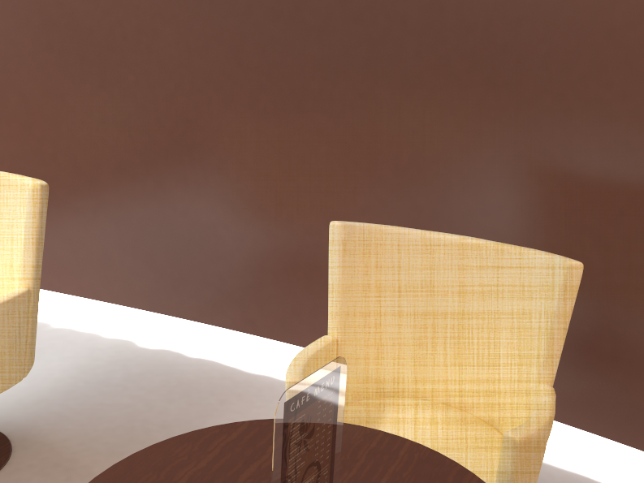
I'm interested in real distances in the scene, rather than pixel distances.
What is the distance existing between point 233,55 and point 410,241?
1.51 meters

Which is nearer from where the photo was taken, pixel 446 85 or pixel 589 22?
pixel 589 22

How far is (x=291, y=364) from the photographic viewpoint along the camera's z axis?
198cm

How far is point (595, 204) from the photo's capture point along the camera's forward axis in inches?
103

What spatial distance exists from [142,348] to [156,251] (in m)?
0.49

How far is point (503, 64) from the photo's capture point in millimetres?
2702

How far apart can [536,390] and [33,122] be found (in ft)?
9.67

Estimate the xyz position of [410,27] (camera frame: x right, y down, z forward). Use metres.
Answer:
(0.35, -0.86, 2.86)

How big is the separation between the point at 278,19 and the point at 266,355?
5.22ft

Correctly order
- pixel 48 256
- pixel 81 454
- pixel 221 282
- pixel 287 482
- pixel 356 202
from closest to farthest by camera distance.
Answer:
pixel 287 482
pixel 81 454
pixel 356 202
pixel 221 282
pixel 48 256

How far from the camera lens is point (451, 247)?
85.1 inches

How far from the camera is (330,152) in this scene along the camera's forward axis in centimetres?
315

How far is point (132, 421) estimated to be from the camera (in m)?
2.93

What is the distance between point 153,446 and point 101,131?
242cm

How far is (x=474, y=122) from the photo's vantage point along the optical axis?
9.22 feet

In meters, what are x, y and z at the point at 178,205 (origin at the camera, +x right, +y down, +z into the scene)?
(-0.70, -0.18, 3.56)

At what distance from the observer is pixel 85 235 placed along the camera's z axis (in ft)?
12.6

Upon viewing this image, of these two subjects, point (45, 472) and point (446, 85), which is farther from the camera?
point (446, 85)

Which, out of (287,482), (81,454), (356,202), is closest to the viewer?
(287,482)

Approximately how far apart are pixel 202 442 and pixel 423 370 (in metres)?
0.88

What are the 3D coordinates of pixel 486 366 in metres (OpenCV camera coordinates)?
(0.49, 0.37, 2.14)

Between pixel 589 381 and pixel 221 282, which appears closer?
pixel 589 381

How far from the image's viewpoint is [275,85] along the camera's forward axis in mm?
3199
